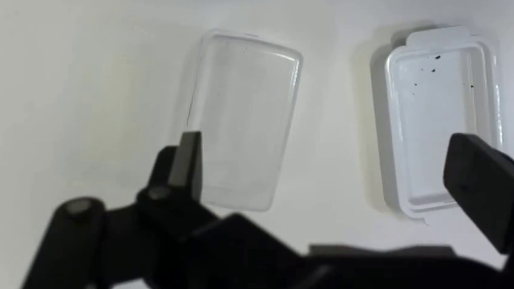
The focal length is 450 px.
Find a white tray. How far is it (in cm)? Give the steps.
Location: (434, 118)
Edge pixels: (391, 126), (500, 117)
Size in the image = √((500 - 391)² + (126 - 117)²) = 109 px
Actual size ≈ 10.6 cm
Distance = focal length × actual size / size in the image = 450 × 10.6 / 109 = 43.8 cm
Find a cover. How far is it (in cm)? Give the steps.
Location: (246, 118)
Edge pixels: (217, 206), (256, 37)
Size in the image = √((256 - 217)² + (206 - 37)²) = 173 px
Actual size ≈ 16.3 cm
Distance = focal length × actual size / size in the image = 450 × 16.3 / 173 = 42.4 cm
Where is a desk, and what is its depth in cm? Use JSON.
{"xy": [31, 31], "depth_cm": 40.2}
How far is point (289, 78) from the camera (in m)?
0.41
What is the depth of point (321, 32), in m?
0.41
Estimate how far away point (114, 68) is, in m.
0.41
